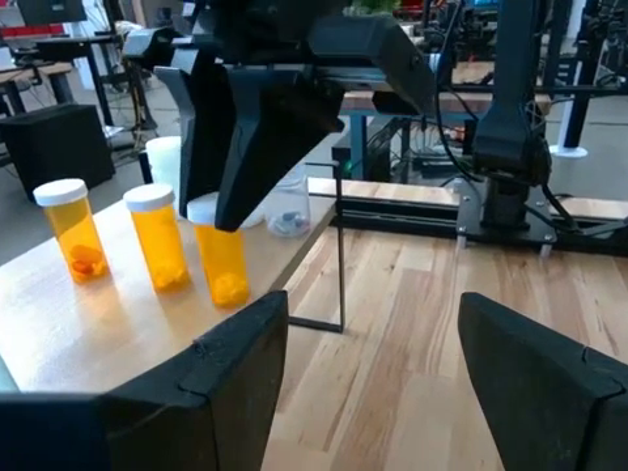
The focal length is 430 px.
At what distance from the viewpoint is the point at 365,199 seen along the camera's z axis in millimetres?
677

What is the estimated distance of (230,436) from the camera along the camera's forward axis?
6.5 cm

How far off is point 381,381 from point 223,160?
24.1 centimetres

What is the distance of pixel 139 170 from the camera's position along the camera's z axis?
3590 millimetres

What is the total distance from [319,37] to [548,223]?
1.474 feet

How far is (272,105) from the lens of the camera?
0.682 ft

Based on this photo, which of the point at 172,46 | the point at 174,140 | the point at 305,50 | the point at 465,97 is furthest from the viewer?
the point at 465,97

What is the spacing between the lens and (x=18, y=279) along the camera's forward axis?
0.289 metres

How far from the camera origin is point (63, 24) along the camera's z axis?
3712 millimetres

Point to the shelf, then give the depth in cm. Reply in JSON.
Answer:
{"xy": [92, 314], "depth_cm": 24.8}

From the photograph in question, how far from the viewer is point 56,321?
0.245 meters

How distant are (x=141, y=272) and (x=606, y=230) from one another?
0.535 metres

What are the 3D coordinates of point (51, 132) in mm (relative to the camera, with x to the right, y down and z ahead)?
(-1706, -670, 2873)

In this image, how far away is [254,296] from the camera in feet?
0.832

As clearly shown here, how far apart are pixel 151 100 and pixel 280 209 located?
17.818ft

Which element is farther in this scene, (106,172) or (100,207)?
(106,172)

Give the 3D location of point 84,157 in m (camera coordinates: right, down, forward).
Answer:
(-1.642, -0.558, 3.148)

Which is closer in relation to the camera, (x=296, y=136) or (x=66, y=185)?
(x=296, y=136)

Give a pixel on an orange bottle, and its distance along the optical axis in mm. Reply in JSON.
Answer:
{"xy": [225, 262], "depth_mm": 241}
